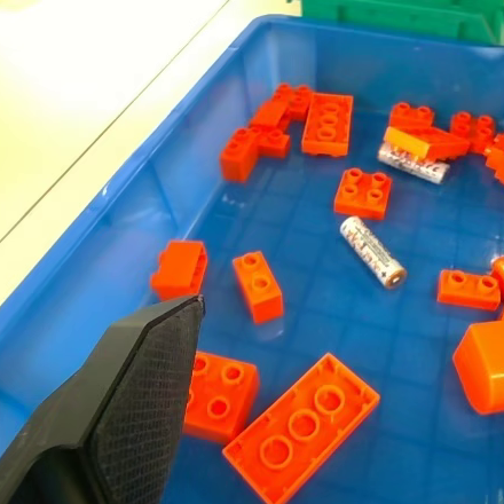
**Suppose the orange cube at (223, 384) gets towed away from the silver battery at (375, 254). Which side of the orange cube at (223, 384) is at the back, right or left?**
right

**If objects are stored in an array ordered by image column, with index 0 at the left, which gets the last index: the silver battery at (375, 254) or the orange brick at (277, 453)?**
the silver battery

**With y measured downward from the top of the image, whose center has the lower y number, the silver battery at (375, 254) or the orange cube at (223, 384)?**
the silver battery

